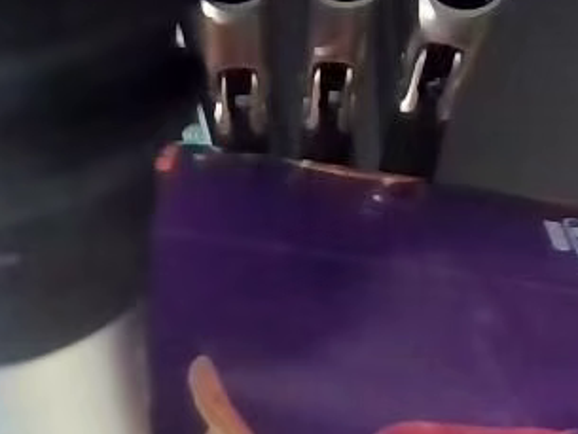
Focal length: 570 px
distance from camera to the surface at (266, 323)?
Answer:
The surface at (266, 323) appears at a camera distance of 8.8 cm.
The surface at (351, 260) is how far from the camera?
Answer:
The distance between the camera and the surface at (351, 260) comes out to 9.3 cm.
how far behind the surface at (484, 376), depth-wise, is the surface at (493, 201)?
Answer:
Along the optical axis, the surface at (493, 201) lies beyond the surface at (484, 376) by 2.2 cm.
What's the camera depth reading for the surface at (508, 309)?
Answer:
Along the camera's viewing axis, the surface at (508, 309) is 9.3 cm out.
